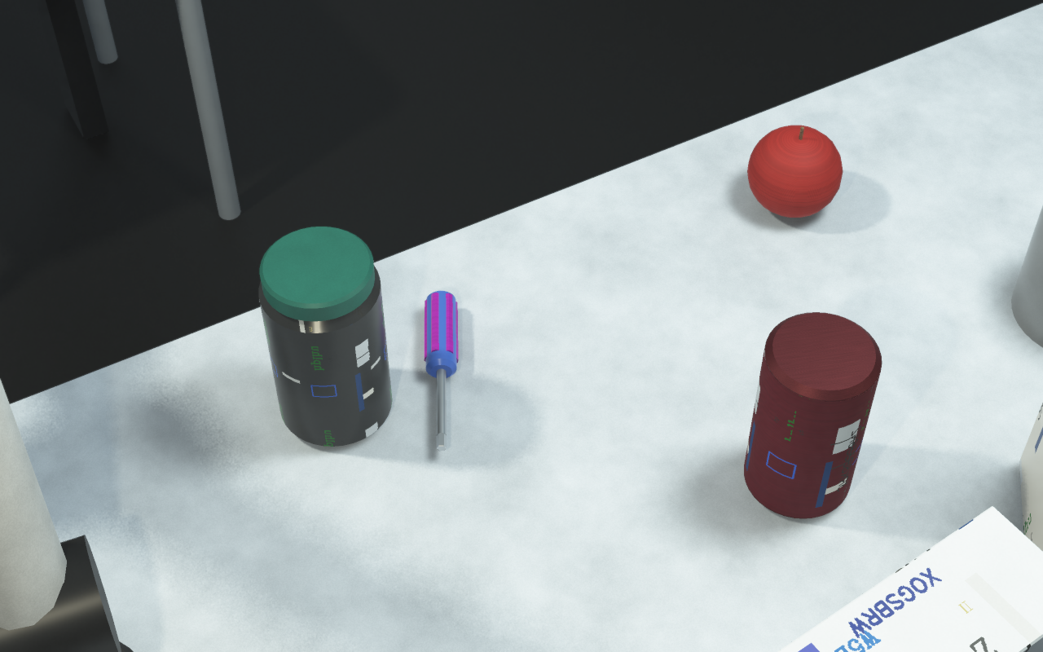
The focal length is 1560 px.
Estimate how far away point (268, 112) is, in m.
2.140
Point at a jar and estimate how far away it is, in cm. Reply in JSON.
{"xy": [326, 335], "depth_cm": 90.5}
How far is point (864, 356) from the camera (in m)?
0.879
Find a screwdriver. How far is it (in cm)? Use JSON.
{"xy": [441, 350], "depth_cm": 101.6}
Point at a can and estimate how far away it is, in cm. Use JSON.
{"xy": [811, 413], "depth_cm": 87.3}
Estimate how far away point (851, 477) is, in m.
0.942
